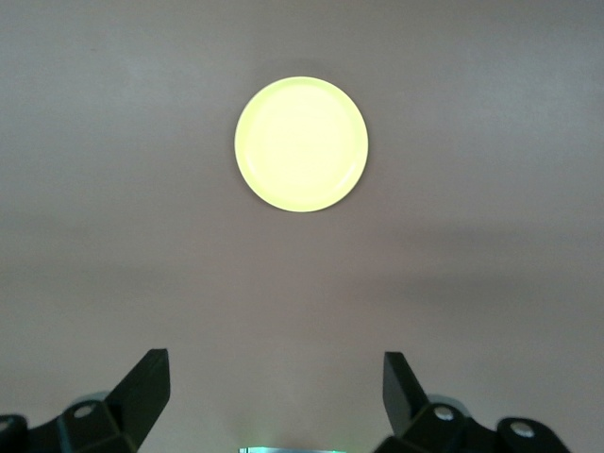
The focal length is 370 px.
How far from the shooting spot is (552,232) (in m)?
0.546

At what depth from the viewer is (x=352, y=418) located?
626 mm

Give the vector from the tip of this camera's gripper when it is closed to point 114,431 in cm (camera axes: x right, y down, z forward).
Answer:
(-4.3, -0.2, -6.1)

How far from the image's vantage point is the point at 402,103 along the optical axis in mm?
509

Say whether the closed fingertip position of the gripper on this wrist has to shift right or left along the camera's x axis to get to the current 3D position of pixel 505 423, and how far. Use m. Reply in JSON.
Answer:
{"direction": "right", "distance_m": 0.066}

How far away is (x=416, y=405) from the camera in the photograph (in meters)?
0.113

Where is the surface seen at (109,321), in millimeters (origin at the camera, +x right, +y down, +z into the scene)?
(-318, 152, 591)

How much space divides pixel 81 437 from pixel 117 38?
54.5 cm

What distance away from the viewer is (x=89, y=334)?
59.7 centimetres

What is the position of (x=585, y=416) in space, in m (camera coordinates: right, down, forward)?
(0.475, 0.319, 0.613)

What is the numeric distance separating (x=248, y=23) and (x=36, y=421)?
74.7 cm

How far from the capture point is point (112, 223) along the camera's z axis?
55.3 cm

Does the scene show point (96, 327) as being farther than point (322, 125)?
Yes

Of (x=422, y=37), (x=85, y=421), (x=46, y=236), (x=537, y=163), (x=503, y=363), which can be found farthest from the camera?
(x=503, y=363)

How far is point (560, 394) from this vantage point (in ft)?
1.987

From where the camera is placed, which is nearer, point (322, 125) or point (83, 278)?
point (322, 125)

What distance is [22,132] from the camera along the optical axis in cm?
52.5

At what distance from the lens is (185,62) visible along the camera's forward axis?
0.501 metres

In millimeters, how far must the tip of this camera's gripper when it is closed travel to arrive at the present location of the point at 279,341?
449

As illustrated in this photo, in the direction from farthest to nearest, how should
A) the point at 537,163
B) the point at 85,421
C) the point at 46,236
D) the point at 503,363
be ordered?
1. the point at 503,363
2. the point at 46,236
3. the point at 537,163
4. the point at 85,421

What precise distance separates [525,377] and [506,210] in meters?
0.289

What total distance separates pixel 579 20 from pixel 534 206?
25.1 cm

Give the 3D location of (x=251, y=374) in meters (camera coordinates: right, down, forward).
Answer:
(-0.088, 0.244, 0.608)

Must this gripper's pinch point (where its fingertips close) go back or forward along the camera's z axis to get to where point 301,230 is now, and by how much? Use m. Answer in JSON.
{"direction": "forward", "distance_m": 0.388}

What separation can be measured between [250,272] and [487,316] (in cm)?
38.2
